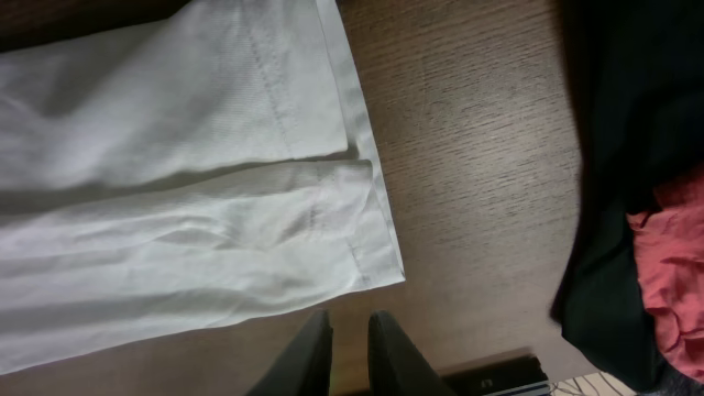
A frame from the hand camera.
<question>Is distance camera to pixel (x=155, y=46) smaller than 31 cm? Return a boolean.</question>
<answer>true</answer>
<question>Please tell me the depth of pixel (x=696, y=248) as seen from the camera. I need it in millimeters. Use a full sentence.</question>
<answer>The distance from the camera to pixel (x=696, y=248) is 215 mm.</answer>
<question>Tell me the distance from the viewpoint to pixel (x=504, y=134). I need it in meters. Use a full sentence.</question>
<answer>In this image, the depth of pixel (x=504, y=134) is roughly 0.180 m.</answer>
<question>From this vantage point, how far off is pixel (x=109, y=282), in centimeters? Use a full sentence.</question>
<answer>The range from the camera to pixel (x=109, y=282) is 21.1 cm.</answer>
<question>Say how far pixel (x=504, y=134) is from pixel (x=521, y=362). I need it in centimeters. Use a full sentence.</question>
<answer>The real-world distance between pixel (x=504, y=134) and pixel (x=521, y=362) is approximately 23.6 cm.</answer>
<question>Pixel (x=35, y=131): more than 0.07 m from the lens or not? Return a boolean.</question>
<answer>true</answer>
